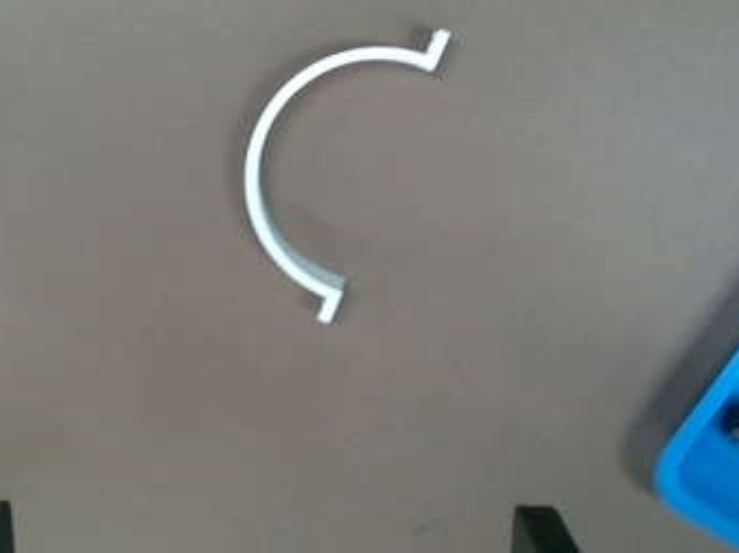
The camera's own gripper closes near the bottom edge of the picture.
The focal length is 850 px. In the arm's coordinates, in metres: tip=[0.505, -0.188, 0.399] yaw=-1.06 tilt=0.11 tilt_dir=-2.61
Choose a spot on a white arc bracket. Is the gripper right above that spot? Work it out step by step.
White arc bracket: at (296, 265)
Where the gripper would land: (298, 205)
Gap right in the image: about -0.002 m
Gap up in the image: about -0.036 m
Image right, in the arm's axes = (cos(yaw), sin(yaw)) = (cos(-1.06), sin(-1.06)) = (0.489, -0.872)
Image up, in the arm's axes = (-sin(yaw), cos(yaw)) = (0.872, 0.489)
Move = gap right * image right + gap up * image up = -0.002 * (0.489, -0.872) + (-0.036) * (0.872, 0.489) = (-0.032, -0.016) m
Goal = tip + move = (0.505, -0.188) + (-0.032, -0.016) = (0.473, -0.204) m
Distance to move = sqrt((-0.032)^2 + (-0.016)^2) = 0.036 m
Lined up (within 0.02 m)? 0.036 >= 0.02, so no
